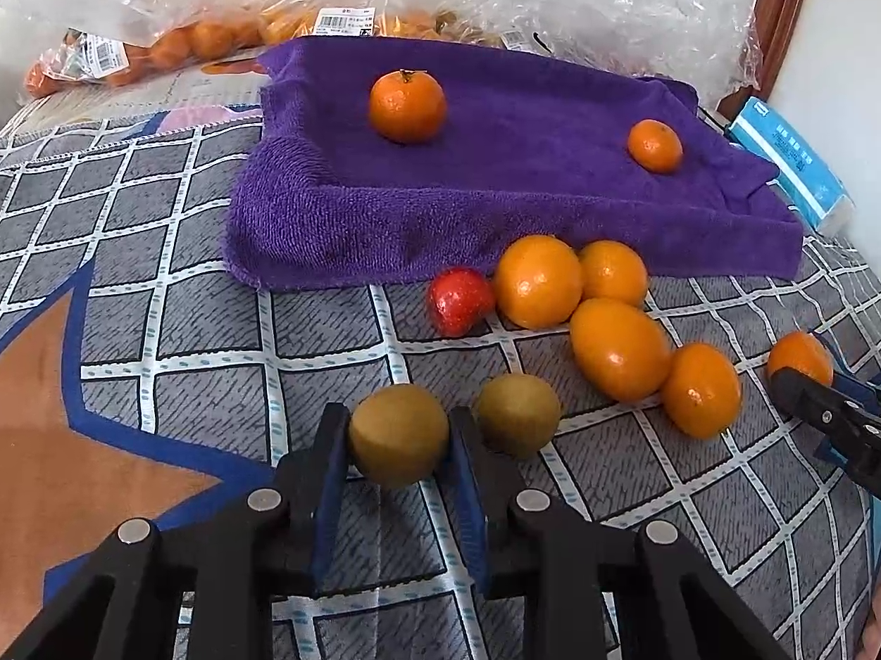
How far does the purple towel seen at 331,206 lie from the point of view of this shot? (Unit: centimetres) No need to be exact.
About 13 cm.

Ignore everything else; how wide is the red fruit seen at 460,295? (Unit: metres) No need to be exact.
About 0.02 m.

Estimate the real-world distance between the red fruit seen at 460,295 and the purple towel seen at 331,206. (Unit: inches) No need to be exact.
About 2 in.

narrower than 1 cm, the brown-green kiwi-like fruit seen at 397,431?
No.

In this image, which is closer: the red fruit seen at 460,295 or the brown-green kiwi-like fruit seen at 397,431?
The brown-green kiwi-like fruit.

